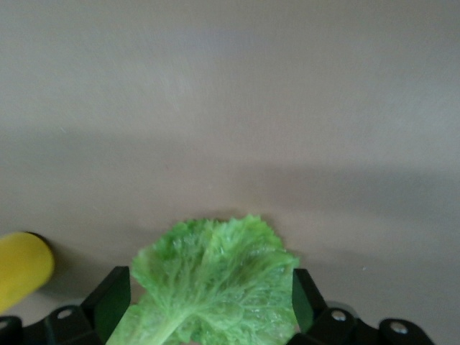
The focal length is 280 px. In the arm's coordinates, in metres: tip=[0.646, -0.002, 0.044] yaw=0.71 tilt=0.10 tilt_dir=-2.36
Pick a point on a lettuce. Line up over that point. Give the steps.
Lettuce: pixel (216, 284)
Where the gripper would land: (220, 253)
Error right in the image: about -0.003 m
Error up in the image: about -0.022 m
Image right, in the arm's axes = (cos(yaw), sin(yaw)) = (cos(0.71), sin(0.71)) = (0.758, 0.652)
Image up, in the arm's axes = (-sin(yaw), cos(yaw)) = (-0.652, 0.758)
Move = error right * image right + error up * image up = -0.003 * (0.758, 0.652) + (-0.022) * (-0.652, 0.758) = (0.012, -0.019) m
Goal = tip + move = (0.646, -0.002) + (0.012, -0.019) = (0.658, -0.021) m
Length of the move = sqrt(0.012^2 + (-0.019)^2) = 0.022 m
Lined up before the move (within 0.02 m)? 0.022 >= 0.02, so no
